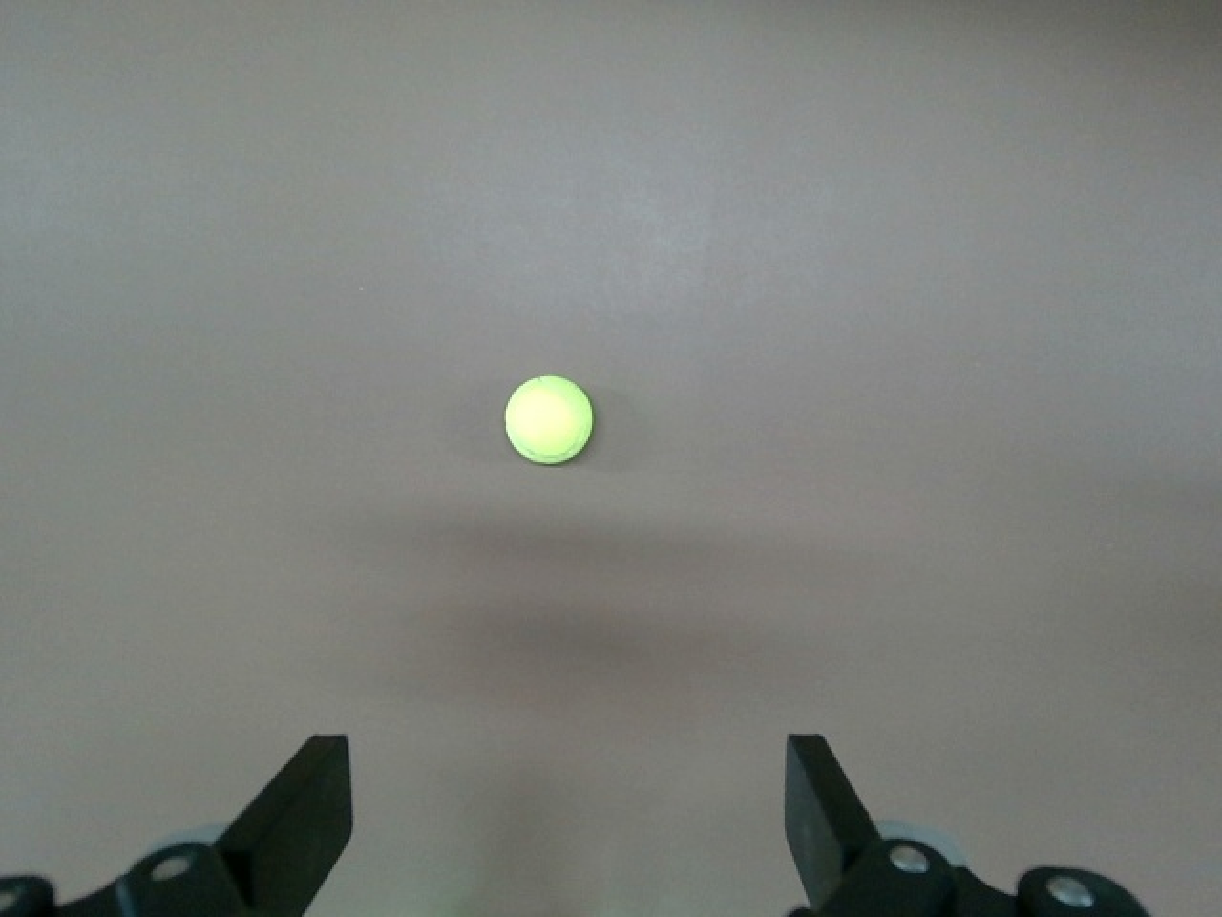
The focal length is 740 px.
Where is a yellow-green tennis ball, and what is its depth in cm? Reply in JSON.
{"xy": [548, 415], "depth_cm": 55.1}
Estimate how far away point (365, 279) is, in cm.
58.0
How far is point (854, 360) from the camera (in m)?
0.579
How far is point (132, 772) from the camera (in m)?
0.651
